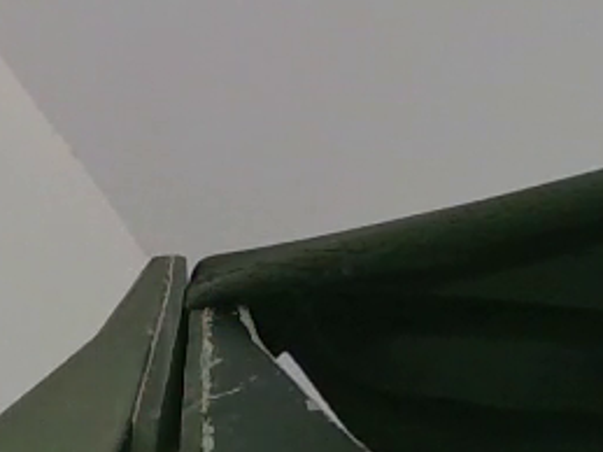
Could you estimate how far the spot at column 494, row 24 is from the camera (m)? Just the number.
0.524
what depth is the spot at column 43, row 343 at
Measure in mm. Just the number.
518
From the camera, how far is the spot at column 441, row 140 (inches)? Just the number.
22.8
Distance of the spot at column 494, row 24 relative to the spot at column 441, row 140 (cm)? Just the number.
8.6
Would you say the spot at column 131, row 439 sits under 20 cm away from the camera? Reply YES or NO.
YES
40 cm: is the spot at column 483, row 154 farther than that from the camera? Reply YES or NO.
YES
